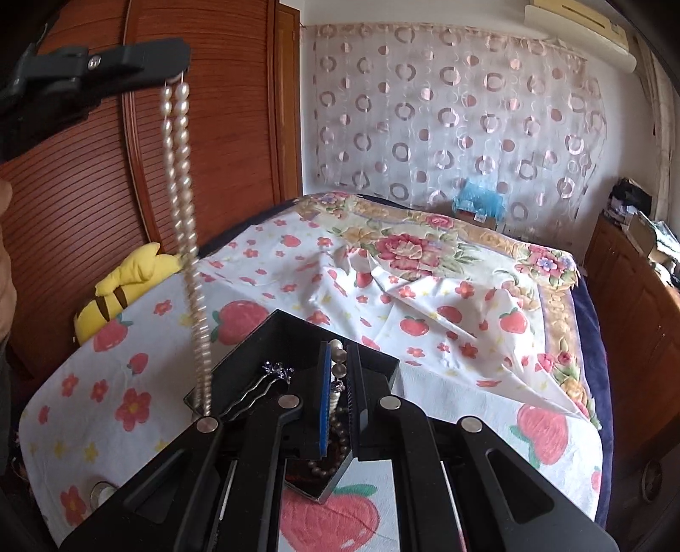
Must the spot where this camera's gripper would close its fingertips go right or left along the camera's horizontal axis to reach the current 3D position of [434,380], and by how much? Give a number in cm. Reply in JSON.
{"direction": "right", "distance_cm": 9.7}

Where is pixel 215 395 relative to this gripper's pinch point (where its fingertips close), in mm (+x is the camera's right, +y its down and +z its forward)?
(-108, 59, 67)

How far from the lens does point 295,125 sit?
6.107 feet

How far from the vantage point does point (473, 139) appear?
56.21 inches

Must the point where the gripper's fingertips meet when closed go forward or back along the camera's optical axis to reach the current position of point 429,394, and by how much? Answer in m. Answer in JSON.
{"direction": "forward", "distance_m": 0.103}

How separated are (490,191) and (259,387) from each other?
191.7cm

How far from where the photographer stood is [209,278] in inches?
15.38

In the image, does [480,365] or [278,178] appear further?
[278,178]

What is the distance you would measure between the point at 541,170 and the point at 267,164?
5.706 ft

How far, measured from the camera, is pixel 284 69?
1446 mm

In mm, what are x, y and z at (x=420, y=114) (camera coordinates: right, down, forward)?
(572, -1206, 1490)

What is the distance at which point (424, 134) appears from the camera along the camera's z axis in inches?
61.64

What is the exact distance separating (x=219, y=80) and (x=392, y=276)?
39.88 inches

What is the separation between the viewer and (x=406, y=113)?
1526 mm

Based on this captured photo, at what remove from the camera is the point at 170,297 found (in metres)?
0.353

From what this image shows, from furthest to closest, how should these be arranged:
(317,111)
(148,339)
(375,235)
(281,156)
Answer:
(317,111)
(281,156)
(375,235)
(148,339)

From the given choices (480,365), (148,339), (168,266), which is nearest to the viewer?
(148,339)

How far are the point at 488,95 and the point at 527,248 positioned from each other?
1115 millimetres

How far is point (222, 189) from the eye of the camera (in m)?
0.966

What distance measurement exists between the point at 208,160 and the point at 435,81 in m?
1.549

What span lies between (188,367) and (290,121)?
210.6 cm

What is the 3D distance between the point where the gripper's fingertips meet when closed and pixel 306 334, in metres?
0.113

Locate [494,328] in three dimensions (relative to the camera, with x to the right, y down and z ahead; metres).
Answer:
(0.401, 0.110, 0.586)

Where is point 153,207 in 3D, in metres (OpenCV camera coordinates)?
(-0.637, -0.273, 0.705)

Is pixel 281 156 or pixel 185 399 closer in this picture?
pixel 185 399

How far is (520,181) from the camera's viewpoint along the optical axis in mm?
1391
